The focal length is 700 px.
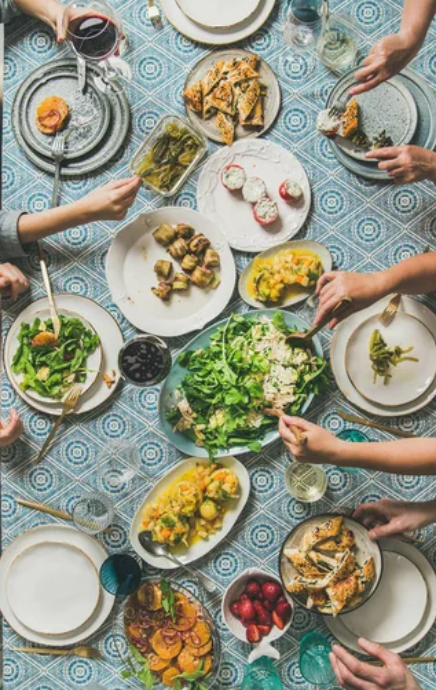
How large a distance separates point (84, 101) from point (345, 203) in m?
0.89

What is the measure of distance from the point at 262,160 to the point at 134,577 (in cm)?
134

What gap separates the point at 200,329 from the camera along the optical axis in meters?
2.22

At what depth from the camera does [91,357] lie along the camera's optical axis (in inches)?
86.1

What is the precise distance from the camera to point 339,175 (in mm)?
2214

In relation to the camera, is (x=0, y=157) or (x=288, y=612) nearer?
(x=288, y=612)

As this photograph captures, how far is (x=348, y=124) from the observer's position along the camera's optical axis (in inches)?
84.9

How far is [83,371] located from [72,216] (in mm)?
471

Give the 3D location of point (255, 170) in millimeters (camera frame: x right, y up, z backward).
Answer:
(116, 547, -2206)

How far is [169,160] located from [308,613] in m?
1.47

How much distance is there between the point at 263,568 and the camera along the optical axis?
2179 millimetres

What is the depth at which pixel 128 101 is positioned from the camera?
225cm

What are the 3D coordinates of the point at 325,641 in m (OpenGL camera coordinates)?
(0.33, -0.90, -2.11)

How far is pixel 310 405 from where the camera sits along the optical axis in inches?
85.5

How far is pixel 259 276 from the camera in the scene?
2177 mm

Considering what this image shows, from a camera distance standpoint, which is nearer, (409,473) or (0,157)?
(409,473)

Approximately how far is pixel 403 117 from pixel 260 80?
0.46m

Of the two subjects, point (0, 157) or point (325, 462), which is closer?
point (325, 462)

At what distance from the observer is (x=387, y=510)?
2108 mm

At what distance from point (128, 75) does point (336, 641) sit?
1.88 metres

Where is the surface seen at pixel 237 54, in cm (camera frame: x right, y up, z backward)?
(6, 91, -222)
